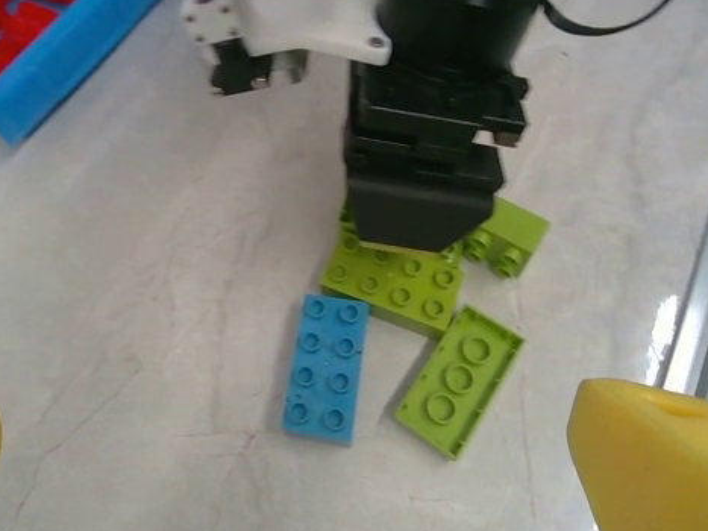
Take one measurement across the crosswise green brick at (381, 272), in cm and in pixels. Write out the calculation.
Actual size ≈ 6.2 cm
Edge pixels: (334, 255), (456, 300)
Size in the image = sqrt((456 - 334)^2 + (300 - 255)^2) = 130 px
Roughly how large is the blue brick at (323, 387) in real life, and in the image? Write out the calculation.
Actual size ≈ 6.4 cm
Edge pixels: (316, 438), (336, 298)
Size in the image = sqrt((336 - 316)^2 + (438 - 298)^2) = 141 px
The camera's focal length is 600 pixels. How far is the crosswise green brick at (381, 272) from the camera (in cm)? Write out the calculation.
Depth = focal length * actual size / size in the image = 600 * 6.2 / 130 = 28.6 cm
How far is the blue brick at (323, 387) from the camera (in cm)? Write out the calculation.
Depth = focal length * actual size / size in the image = 600 * 6.4 / 141 = 27.2 cm
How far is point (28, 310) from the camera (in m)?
0.325
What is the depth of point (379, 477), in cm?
26.4
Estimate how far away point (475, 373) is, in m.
0.272
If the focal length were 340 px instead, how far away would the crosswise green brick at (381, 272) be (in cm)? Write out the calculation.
Depth = focal length * actual size / size in the image = 340 * 6.2 / 130 = 16.2 cm
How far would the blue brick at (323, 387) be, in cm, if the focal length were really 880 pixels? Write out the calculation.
Depth = focal length * actual size / size in the image = 880 * 6.4 / 141 = 39.9 cm
